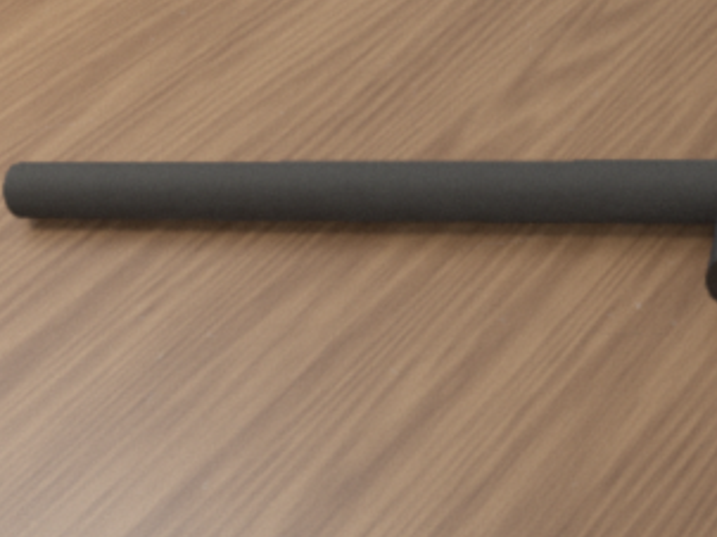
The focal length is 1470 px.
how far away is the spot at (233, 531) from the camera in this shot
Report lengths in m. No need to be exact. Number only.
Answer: 0.49
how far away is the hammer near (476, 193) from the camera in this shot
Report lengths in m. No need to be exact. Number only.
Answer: 0.58
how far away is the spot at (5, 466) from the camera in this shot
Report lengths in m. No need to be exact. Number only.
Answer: 0.54
